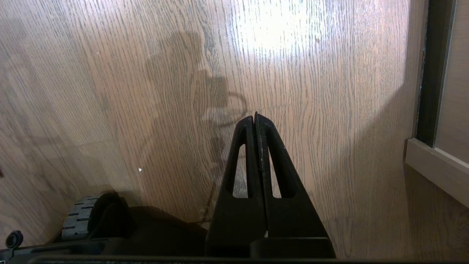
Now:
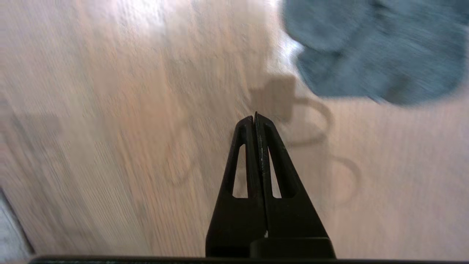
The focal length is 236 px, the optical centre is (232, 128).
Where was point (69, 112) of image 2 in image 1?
[33, 15]
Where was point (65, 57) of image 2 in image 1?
out of view
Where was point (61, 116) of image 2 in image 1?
[25, 21]
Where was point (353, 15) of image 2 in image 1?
out of view
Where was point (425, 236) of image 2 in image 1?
[309, 83]
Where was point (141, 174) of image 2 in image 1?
[102, 65]
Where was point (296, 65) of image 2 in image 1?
out of view
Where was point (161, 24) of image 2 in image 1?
out of view
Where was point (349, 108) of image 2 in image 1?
out of view
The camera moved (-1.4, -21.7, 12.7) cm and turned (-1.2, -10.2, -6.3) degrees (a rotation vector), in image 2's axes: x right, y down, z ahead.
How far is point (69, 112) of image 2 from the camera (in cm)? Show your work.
Match in image 1: (33, 15)
Lens distortion: small
With the camera's turn undone = (33, 15) rotated by (1.2, 10.2, 6.3) degrees = (106, 5)
Shift in y = 5 - 112 = -107 px
Pixels from centre = 5 - 128 = -123 px
Depth = (focal length * move down - pixels from centre * move ahead) / shift = (236 * (-21.7) - (-123) * 12.7) / (-107) = (-5121.2 - (-1562.1)) / (-107) = -3559.1 / (-107) = 33.3 cm
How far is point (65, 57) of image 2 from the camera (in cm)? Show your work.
Match in image 1: out of view, so can't triangulate
Estimated depth ~ 30.6 cm
